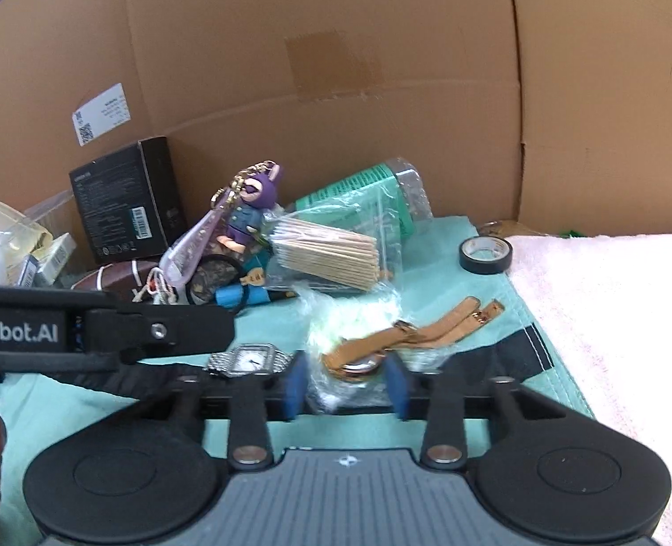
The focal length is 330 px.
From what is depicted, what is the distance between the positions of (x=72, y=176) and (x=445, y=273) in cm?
34.9

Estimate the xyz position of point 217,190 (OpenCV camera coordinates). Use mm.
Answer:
(-111, -77, 290)

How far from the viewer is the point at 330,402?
0.15 metres

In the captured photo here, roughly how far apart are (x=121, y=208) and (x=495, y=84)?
343 millimetres

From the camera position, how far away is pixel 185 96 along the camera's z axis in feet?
0.79

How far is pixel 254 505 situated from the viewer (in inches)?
1.64

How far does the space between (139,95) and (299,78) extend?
0.15 m

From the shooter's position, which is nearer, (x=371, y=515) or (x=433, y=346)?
(x=371, y=515)

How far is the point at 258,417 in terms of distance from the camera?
2.85 inches

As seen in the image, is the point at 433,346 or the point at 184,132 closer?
the point at 433,346

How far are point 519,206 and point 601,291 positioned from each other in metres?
0.13

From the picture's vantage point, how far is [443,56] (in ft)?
0.72

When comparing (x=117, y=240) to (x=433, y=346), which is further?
(x=117, y=240)

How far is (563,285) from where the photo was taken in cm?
19.7

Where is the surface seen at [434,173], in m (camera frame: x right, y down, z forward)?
(0.088, -0.089, 0.278)

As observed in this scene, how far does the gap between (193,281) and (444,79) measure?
0.26 metres

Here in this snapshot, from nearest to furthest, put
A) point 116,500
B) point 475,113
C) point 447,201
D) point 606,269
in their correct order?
point 116,500 < point 606,269 < point 475,113 < point 447,201

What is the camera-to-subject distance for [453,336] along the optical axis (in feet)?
0.61

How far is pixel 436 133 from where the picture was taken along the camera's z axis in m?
0.26

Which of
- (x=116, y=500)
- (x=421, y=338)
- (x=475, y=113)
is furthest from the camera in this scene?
(x=475, y=113)

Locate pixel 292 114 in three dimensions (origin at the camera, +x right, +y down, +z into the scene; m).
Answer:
(-0.037, -0.132, 0.253)

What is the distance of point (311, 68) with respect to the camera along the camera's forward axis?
0.23 m

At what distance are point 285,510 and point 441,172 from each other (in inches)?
11.29
